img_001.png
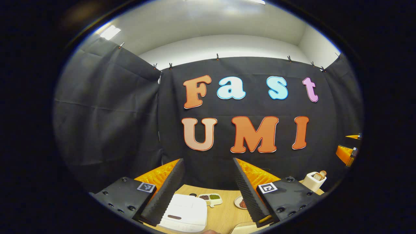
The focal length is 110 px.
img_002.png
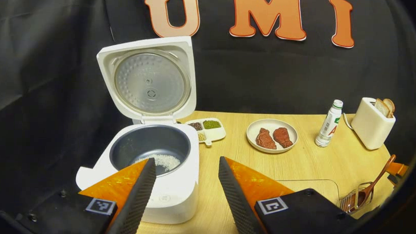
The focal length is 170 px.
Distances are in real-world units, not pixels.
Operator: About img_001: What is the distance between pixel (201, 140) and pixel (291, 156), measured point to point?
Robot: 75.1 centimetres
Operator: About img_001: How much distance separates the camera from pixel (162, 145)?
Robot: 97.1 centimetres
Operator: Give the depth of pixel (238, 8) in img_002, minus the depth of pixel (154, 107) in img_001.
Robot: -43.7 centimetres
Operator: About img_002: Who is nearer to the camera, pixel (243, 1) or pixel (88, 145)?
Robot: pixel (243, 1)
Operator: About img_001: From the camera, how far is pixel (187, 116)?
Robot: 89.3 centimetres
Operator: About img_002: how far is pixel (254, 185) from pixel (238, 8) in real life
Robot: 71.6 centimetres
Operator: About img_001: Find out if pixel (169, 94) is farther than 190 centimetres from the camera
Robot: no
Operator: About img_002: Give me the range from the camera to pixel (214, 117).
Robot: 74.7 centimetres
